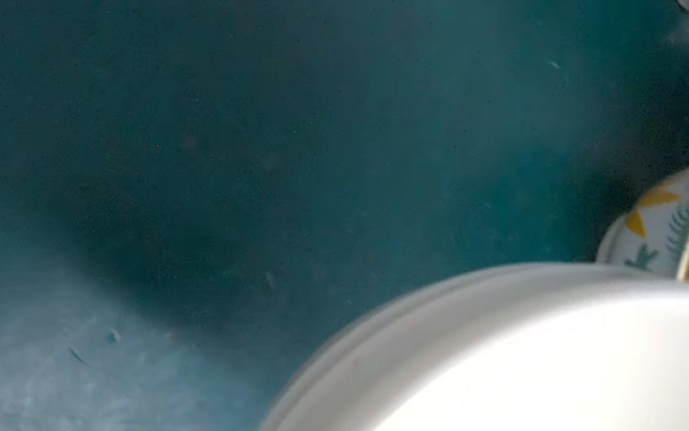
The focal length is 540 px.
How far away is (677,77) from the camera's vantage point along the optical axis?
0.306 meters

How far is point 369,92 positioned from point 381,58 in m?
0.012

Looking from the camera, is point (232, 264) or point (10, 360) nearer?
point (10, 360)

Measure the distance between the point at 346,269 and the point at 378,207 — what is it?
0.025 metres

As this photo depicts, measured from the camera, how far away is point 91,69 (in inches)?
5.93

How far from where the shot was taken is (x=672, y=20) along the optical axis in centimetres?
29.9

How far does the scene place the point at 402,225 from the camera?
221 millimetres

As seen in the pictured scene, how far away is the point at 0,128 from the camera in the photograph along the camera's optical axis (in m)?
0.137

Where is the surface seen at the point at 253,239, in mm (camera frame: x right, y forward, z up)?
(-32, 185, -8)

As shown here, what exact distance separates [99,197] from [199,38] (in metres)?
0.055

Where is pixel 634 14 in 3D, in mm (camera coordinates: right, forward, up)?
(121, 282, 79)

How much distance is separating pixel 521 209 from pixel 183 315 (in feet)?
0.509

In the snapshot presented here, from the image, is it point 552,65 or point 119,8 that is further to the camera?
point 552,65

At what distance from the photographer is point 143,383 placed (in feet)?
0.546

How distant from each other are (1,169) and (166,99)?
5.2 centimetres

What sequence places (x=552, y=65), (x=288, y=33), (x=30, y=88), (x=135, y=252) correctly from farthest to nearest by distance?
(x=552, y=65), (x=288, y=33), (x=135, y=252), (x=30, y=88)

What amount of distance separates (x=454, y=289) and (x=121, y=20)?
0.123 metres

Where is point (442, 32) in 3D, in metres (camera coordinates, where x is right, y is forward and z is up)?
(0.033, 0.222, 0.061)

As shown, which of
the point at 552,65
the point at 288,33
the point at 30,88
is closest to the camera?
the point at 30,88

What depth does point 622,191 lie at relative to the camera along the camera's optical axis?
29.5 centimetres

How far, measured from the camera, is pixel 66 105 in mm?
147

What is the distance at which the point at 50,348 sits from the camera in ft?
0.487

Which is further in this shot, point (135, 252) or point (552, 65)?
point (552, 65)
